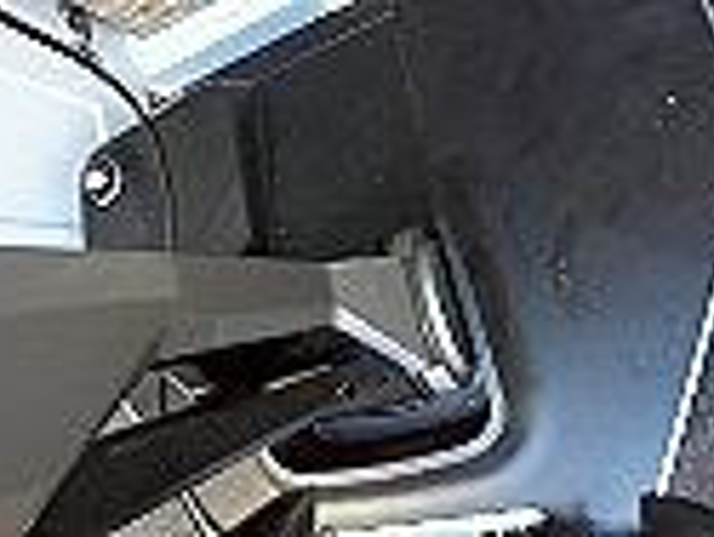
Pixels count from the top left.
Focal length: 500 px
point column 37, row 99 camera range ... 67.3 cm
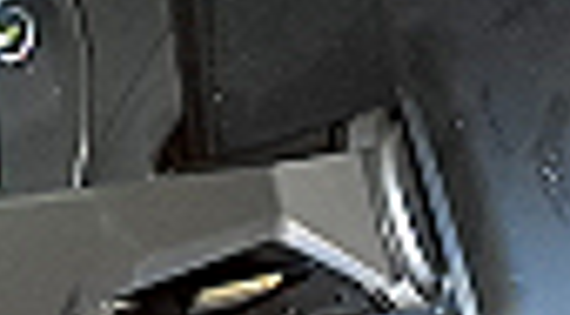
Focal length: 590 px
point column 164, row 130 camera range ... 51.1 cm
